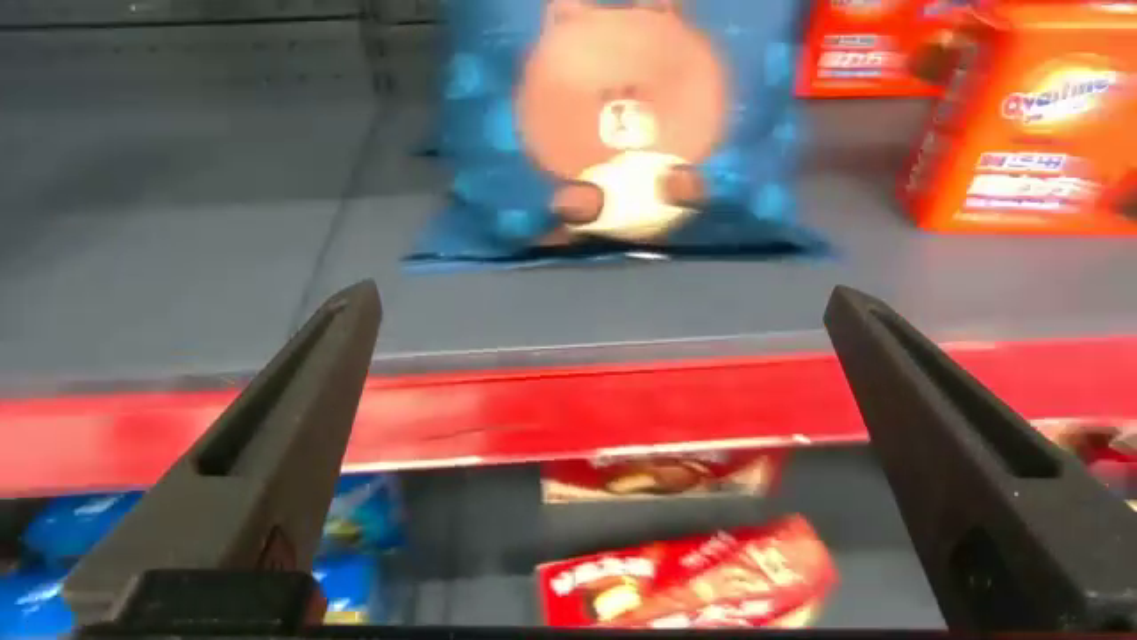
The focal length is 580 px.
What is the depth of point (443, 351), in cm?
24.3
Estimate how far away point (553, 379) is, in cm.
24.1
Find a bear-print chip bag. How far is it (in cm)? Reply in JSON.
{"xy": [622, 127], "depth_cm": 24.2}
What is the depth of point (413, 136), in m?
0.397
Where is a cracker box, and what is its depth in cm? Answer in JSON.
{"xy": [1020, 168], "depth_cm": 27.6}
